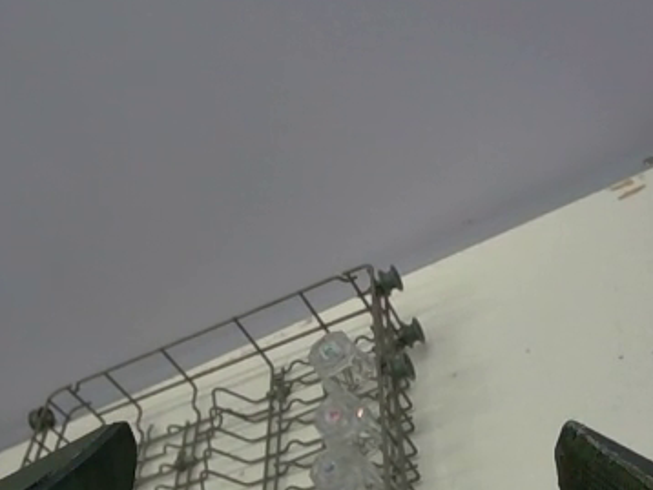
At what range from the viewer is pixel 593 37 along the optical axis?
29.62 inches

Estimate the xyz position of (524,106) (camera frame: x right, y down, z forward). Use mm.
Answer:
(214, -148, 790)

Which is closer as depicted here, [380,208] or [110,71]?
[110,71]

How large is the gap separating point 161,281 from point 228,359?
0.429 feet

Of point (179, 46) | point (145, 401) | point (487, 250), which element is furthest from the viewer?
point (145, 401)

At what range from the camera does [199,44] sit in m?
0.744

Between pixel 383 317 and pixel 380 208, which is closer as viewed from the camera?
pixel 383 317

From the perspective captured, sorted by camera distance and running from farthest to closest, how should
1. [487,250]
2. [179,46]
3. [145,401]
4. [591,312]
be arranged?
1. [145,401]
2. [487,250]
3. [179,46]
4. [591,312]

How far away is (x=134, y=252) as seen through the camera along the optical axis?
0.873 meters

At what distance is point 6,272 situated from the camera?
2.895ft

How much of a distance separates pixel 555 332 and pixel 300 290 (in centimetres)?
34.0

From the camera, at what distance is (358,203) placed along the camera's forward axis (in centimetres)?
84.7

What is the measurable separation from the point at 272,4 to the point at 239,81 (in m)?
0.084

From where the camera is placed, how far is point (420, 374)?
2.398 feet

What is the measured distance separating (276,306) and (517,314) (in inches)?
12.56

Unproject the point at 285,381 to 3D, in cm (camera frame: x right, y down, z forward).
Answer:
(-4.7, 15.8, 82.0)

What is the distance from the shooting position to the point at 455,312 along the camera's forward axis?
0.776 meters

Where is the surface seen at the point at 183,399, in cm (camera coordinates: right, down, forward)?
(-18.0, 19.6, 89.2)

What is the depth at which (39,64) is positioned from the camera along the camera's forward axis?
74.9 cm

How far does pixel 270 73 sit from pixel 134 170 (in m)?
0.189

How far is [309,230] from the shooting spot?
0.865m

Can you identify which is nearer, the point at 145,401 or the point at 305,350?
the point at 305,350

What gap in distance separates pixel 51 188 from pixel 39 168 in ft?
0.087
